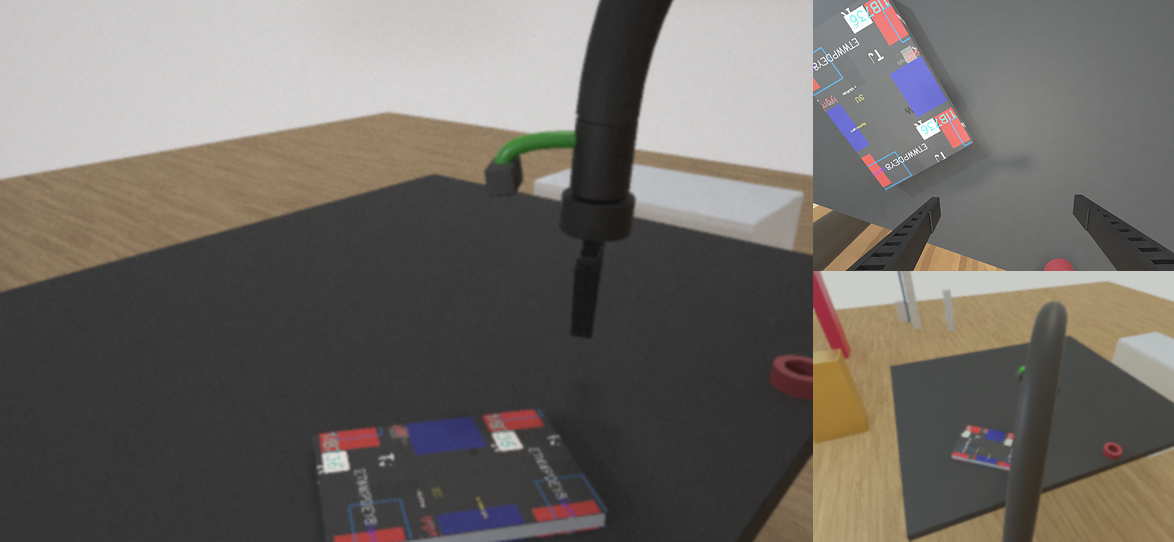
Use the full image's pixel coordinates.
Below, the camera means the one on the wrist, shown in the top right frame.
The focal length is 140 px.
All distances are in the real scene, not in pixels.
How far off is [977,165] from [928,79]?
128 mm

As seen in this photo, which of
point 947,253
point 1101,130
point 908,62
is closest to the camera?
point 908,62

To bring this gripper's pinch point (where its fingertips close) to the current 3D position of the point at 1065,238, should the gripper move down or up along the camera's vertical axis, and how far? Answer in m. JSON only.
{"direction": "down", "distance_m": 0.115}

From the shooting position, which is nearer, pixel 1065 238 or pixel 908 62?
pixel 908 62

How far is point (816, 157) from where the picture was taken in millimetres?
197

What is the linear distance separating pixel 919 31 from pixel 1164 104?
0.35 m

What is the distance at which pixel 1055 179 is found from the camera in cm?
21.9

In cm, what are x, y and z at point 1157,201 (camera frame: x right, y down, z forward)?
(26.5, 10.6, 23.4)

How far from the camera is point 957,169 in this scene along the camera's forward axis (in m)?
0.21

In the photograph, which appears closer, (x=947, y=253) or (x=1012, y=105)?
(x=1012, y=105)

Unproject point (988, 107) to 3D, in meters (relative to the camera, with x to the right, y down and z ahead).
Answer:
(-0.007, -0.038, 0.197)

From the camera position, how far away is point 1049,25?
183 millimetres

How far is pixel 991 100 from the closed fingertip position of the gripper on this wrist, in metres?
0.13

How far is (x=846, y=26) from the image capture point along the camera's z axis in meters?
0.16

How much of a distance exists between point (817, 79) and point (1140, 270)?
31.2 cm

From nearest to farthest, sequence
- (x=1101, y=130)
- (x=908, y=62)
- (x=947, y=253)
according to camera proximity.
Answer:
(x=908, y=62)
(x=1101, y=130)
(x=947, y=253)

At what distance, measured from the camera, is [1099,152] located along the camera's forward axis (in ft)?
0.71

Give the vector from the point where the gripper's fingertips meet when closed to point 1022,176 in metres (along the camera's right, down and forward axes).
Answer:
(0.033, 0.009, 0.107)

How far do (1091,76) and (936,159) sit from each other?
237 mm

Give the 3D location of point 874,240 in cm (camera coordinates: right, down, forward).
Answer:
(-40.1, 35.3, 48.6)

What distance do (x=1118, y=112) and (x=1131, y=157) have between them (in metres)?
0.07

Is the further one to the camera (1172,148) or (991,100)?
(1172,148)

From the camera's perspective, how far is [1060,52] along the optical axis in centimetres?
18.9

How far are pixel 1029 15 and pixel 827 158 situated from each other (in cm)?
32.9

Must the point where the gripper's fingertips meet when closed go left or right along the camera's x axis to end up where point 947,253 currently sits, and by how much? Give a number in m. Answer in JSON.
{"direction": "left", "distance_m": 0.185}

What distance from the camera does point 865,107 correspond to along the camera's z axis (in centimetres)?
17.6

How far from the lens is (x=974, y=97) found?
0.19 m
